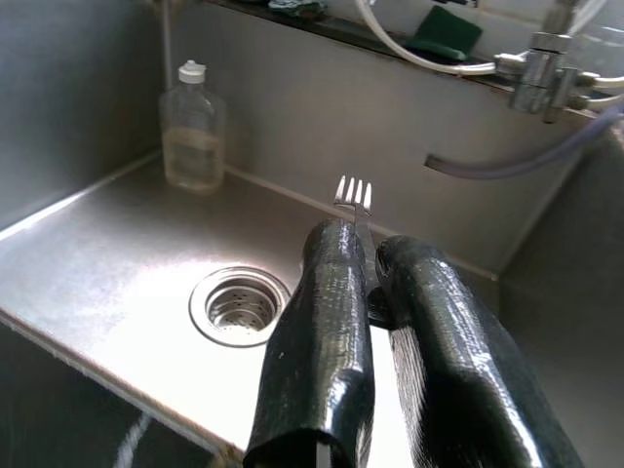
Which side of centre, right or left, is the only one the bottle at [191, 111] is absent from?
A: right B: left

A

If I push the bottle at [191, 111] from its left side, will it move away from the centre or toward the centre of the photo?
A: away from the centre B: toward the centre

B

